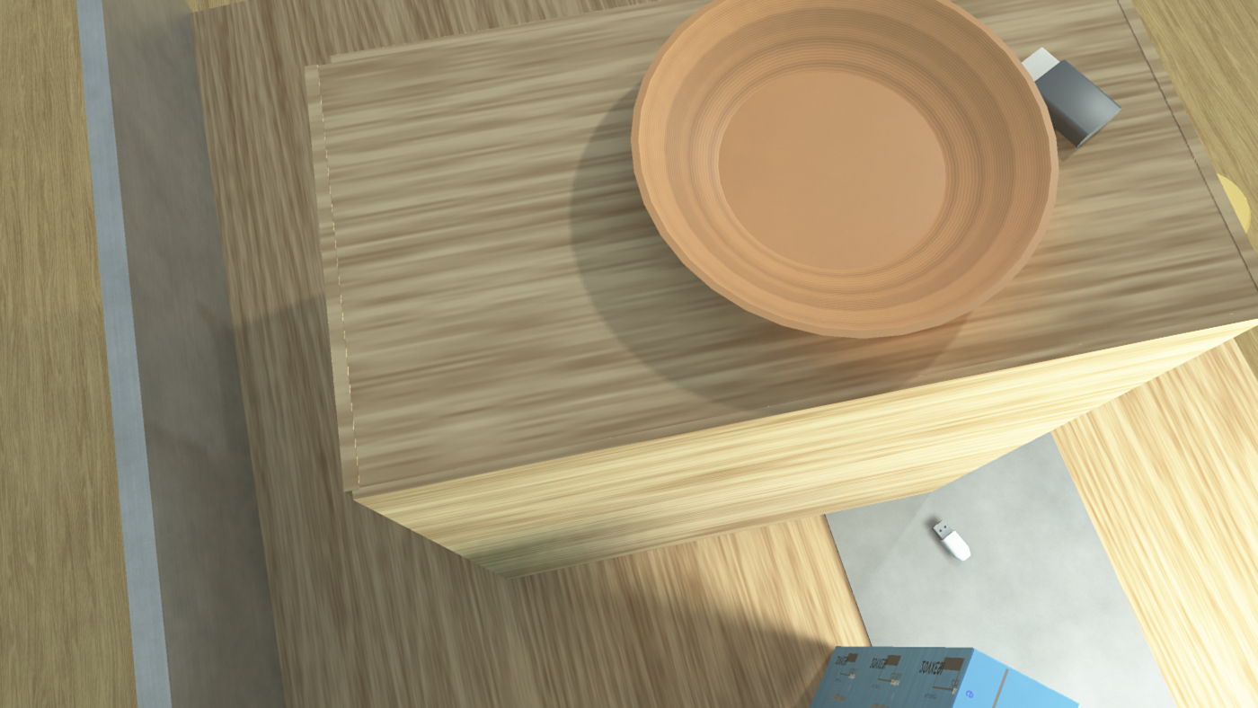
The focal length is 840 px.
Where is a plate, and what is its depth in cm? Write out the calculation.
Pixel: (845, 160)
Endpoints: (633, 169), (1058, 169)
Size in the image = 1058 - 633 = 425 px
Physical size: about 16.7 cm
Distance = focal length * physical size / size in the image = 840 * 16.7 / 425 = 33.0 cm
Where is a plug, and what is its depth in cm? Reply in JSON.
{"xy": [952, 541], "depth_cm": 70.5}
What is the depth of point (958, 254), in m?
0.333
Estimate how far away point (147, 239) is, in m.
0.656
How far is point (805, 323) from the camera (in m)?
0.311
